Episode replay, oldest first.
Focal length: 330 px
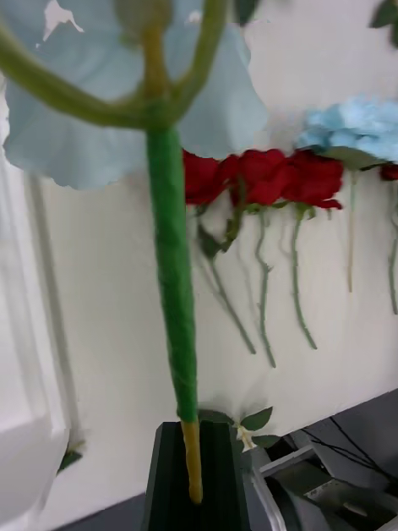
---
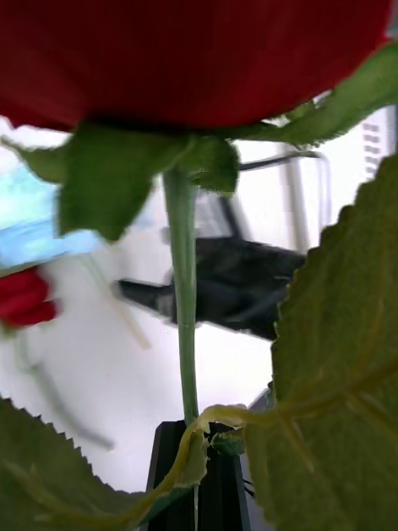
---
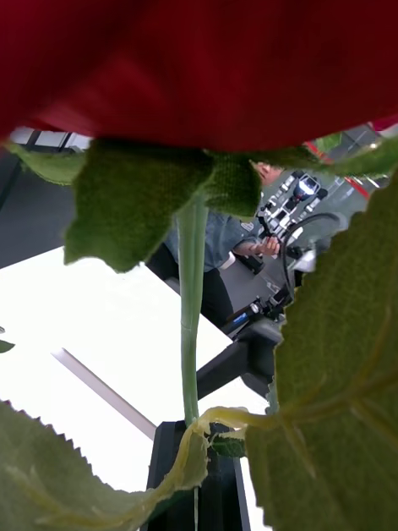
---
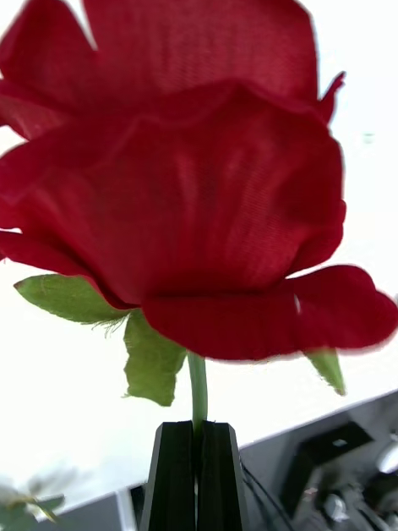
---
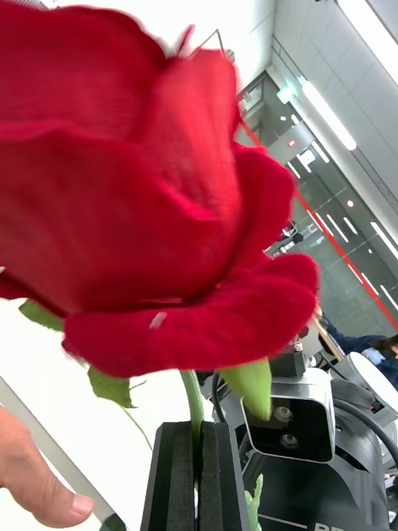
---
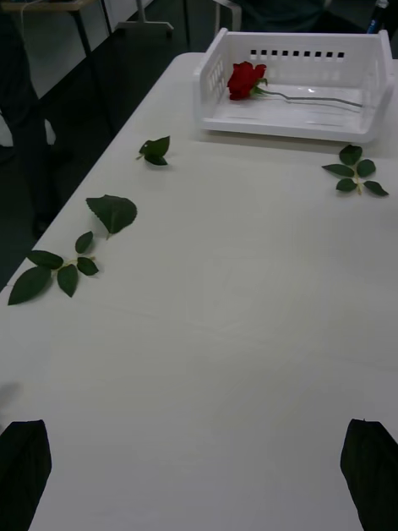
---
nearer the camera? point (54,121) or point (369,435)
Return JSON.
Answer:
{"answer": "point (369,435)"}
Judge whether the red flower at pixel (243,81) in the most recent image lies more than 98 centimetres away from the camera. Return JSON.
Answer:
{"answer": false}
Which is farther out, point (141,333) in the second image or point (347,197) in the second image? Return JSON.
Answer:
{"answer": "point (347,197) in the second image"}
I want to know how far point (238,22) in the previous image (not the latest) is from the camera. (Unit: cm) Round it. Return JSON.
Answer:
{"answer_cm": 364}
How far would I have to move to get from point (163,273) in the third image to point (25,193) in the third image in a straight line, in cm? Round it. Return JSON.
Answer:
{"answer_cm": 154}
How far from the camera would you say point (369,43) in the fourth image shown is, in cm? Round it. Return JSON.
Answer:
{"answer_cm": 29}
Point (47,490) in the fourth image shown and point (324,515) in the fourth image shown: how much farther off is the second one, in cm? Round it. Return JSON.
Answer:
{"answer_cm": 213}
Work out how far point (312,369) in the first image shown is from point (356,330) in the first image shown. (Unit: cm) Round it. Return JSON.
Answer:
{"answer_cm": 11}
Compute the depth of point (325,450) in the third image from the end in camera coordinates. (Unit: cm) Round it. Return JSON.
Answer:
{"answer_cm": 225}
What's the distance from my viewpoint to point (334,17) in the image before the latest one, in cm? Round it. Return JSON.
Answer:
{"answer_cm": 322}
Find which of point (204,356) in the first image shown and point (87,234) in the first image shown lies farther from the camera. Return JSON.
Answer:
{"answer": "point (204,356) in the first image shown"}
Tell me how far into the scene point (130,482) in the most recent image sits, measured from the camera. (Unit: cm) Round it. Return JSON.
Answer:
{"answer_cm": 34}
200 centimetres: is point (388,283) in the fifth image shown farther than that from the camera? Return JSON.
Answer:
{"answer": true}
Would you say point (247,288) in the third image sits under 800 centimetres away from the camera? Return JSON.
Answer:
{"answer": true}
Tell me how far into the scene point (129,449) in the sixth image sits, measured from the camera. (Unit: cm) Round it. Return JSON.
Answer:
{"answer_cm": 36}
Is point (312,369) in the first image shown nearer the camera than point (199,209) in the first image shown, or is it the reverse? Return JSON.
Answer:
{"answer": "point (199,209) in the first image shown"}
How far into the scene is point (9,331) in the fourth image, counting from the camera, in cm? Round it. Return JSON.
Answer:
{"answer_cm": 27}
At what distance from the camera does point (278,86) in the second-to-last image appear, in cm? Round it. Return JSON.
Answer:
{"answer_cm": 509}
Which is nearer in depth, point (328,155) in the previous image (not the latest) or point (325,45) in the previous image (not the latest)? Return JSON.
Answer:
{"answer": "point (325,45) in the previous image (not the latest)"}
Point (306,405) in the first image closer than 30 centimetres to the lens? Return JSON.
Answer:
{"answer": false}
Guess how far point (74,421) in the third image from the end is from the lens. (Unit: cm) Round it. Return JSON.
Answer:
{"answer_cm": 34}
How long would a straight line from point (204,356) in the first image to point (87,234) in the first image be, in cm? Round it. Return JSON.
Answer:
{"answer_cm": 22}
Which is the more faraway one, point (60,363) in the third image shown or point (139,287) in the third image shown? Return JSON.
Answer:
{"answer": "point (139,287) in the third image shown"}
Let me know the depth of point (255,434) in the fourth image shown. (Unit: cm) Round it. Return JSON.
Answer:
{"answer_cm": 50}
